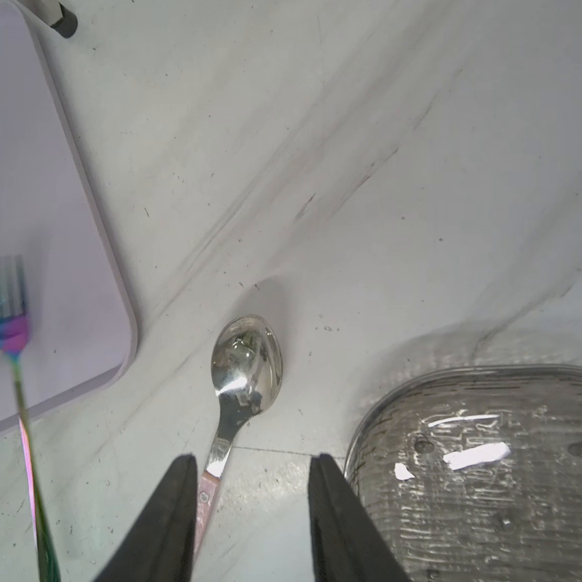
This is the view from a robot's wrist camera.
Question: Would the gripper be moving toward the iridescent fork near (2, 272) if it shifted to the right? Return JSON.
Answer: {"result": false}

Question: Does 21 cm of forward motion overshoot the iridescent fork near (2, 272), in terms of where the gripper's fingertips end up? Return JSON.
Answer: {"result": true}

